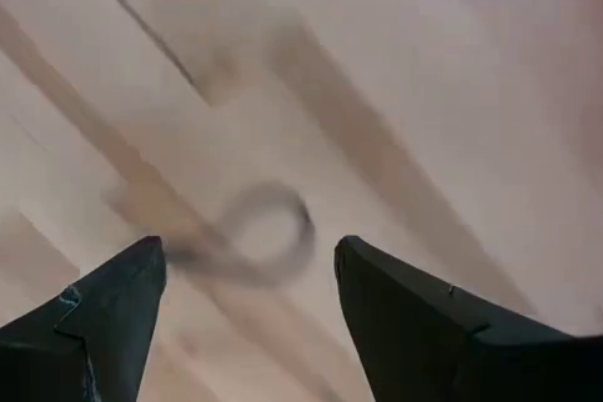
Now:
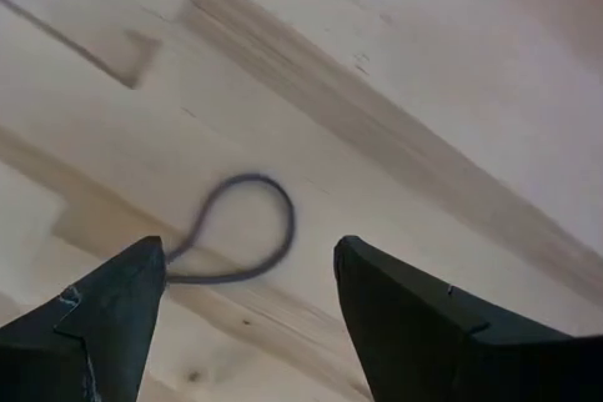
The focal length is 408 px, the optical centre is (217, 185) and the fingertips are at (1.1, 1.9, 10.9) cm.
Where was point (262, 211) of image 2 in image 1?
[282, 221]
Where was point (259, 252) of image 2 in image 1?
[270, 254]
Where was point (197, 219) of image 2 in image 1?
[225, 213]
